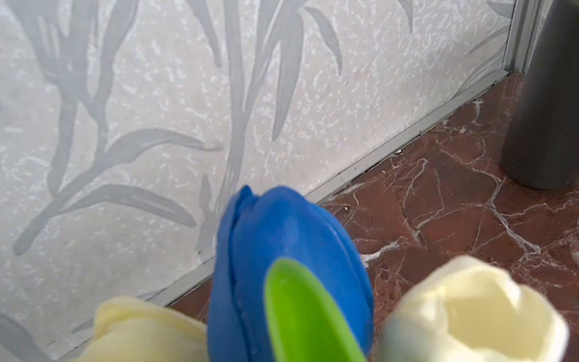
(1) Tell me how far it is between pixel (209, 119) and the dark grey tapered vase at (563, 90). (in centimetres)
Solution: 37.6
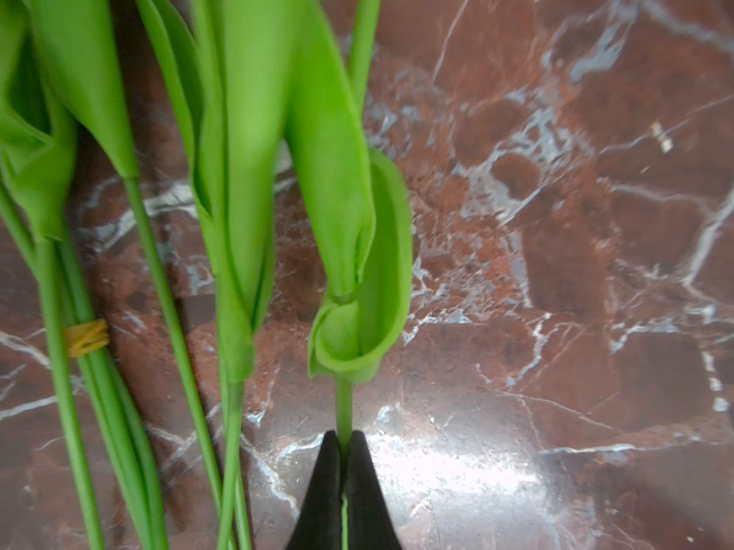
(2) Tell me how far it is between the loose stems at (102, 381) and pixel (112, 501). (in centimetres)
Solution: 6.0
